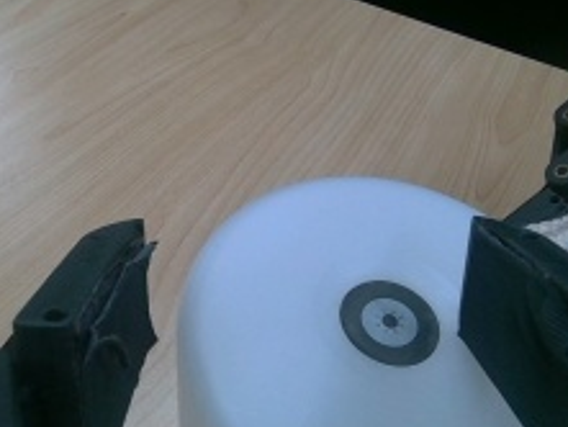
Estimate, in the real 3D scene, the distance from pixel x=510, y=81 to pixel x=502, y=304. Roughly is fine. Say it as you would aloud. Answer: Thirty-seven centimetres.
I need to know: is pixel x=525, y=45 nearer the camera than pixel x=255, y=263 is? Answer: No.
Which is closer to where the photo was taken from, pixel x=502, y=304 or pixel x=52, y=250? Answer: Pixel x=502, y=304.
